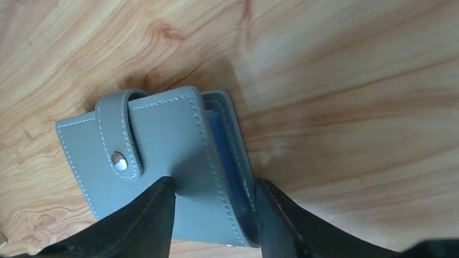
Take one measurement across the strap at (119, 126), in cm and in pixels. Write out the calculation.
Actual span ~ 4.0 cm
Edge pixels: (116, 174), (122, 91)
Span in the image = sqrt((122 - 116)**2 + (174 - 91)**2) = 83 px
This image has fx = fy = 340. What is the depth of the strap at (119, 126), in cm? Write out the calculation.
Depth = focal length * actual span / span in the image = 340 * 4.0 / 83 = 16.4 cm
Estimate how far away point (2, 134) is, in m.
0.267
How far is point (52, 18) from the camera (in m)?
0.178
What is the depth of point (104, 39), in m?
0.164
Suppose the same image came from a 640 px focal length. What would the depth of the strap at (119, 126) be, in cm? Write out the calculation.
Depth = focal length * actual span / span in the image = 640 * 4.0 / 83 = 30.8 cm
